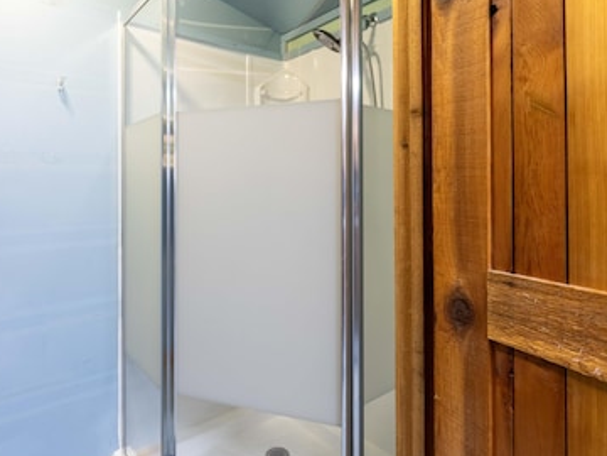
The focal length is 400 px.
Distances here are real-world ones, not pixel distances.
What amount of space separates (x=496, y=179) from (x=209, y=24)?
1360 millimetres

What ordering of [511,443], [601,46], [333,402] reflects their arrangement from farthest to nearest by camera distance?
[333,402] > [511,443] > [601,46]

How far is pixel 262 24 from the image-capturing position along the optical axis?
1.72m

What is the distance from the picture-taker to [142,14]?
4.98 feet

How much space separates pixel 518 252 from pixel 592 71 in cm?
24

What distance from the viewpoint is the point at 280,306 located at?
1.21m

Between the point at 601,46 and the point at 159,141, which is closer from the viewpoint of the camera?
the point at 601,46

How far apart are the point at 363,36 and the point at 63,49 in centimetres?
112

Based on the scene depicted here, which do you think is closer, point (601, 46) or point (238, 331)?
point (601, 46)

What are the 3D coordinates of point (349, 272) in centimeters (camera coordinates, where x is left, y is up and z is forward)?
(-12, -12, 116)

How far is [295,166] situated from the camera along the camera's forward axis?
1181mm

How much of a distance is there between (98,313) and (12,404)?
42 centimetres

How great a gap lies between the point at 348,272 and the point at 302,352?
27 centimetres

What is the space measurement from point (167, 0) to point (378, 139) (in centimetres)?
86

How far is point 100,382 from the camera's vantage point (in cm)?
154

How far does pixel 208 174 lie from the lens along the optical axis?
124 centimetres

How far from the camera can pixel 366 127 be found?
1.20 meters

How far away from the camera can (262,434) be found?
1869 millimetres

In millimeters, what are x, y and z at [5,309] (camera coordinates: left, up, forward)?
(1070, -293, 1294)

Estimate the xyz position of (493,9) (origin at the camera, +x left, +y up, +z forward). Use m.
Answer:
(-0.27, 0.32, 0.62)

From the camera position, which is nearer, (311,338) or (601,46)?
(601,46)

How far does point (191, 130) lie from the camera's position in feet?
4.12

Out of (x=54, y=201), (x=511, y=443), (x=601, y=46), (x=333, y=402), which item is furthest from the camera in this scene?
(x=54, y=201)
